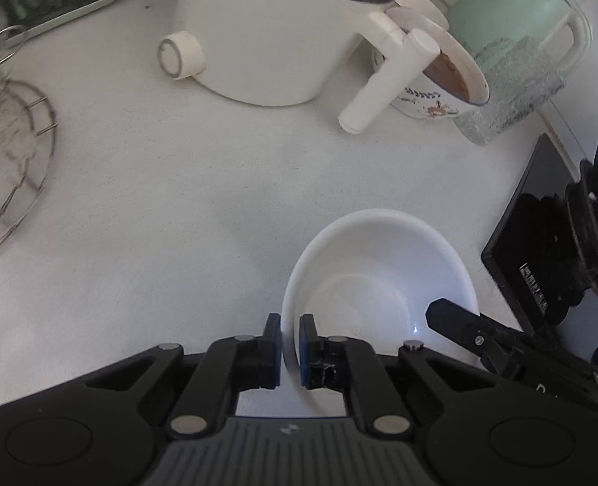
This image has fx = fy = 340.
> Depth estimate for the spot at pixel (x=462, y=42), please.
It's 41.4 centimeters away.
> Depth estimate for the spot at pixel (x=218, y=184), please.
It's 24.7 centimeters away.
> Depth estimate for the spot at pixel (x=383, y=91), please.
It's 24.1 centimeters away.
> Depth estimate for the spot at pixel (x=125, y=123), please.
It's 23.2 centimeters away.
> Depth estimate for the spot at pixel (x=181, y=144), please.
It's 24.5 centimeters away.
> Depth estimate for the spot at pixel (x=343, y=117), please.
It's 28.2 centimeters away.
